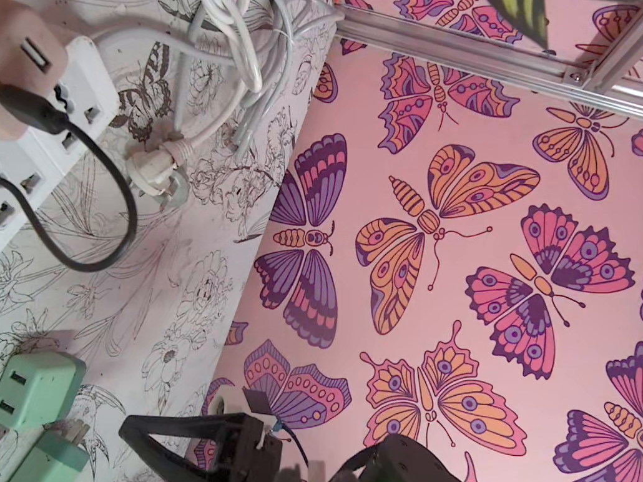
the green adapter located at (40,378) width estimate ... 47 mm
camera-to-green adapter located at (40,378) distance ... 272 mm
